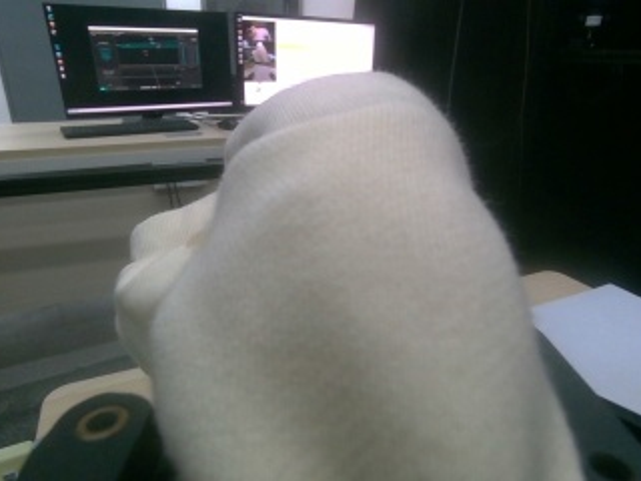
1. Estimate the true distance between the cloth located at (345,301) and pixel (499,457). In cm, please. Digits only.
2.8
2. Estimate how far pixel (555,65) lies from pixel (215,279) in the physical scene. In cm, please. Digits only.
155.2
3. What depth does the camera see the cloth located at (345,301) at? In cm, please. Digits only.
6.1
4. what is distance of pixel (555,65) to the camera
In cm, please. Digits only.
132.3
5. Can you measure pixel (123,45) to pixel (313,37)? In cm, please. Digits only.
69.3
6. which is nearer, pixel (317,421) or pixel (313,37)
pixel (317,421)
7. What's the depth of pixel (123,45) in this frame? In cm, please. Digits only.
142.7
